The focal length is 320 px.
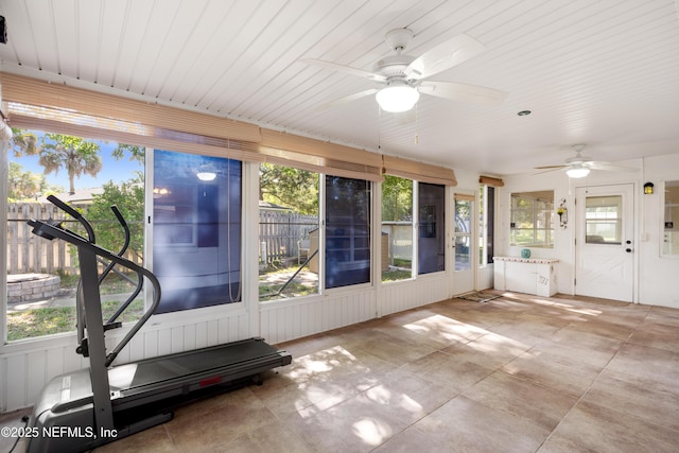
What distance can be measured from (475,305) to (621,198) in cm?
319

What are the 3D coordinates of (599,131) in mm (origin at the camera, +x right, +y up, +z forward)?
(3034, 1112, 3746)

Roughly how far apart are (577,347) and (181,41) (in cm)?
466

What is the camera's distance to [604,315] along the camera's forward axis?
479 cm

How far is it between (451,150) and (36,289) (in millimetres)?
4938

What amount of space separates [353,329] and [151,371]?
2352 mm

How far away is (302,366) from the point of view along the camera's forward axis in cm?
308

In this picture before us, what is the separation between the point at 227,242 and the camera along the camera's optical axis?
333 centimetres

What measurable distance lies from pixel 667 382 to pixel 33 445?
4651 millimetres

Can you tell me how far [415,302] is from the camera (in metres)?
5.26

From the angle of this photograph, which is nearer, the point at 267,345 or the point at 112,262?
the point at 112,262

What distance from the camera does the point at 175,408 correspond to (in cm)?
239

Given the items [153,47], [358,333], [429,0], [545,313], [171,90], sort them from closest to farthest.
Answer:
1. [429,0]
2. [153,47]
3. [171,90]
4. [358,333]
5. [545,313]

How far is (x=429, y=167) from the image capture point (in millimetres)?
5355

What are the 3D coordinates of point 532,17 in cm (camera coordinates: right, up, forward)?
(105, 114, 175)

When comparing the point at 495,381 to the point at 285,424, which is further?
the point at 495,381

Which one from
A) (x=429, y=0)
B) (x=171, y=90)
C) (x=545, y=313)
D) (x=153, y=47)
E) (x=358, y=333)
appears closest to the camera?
(x=429, y=0)

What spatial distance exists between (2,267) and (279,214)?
2743 mm

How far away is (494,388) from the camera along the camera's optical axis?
268 centimetres

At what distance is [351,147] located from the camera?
4.24 meters

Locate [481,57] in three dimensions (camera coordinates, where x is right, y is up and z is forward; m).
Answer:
(0.95, 1.13, 2.16)

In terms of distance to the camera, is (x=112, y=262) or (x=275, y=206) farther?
(x=275, y=206)

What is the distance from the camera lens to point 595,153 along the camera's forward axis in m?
4.92
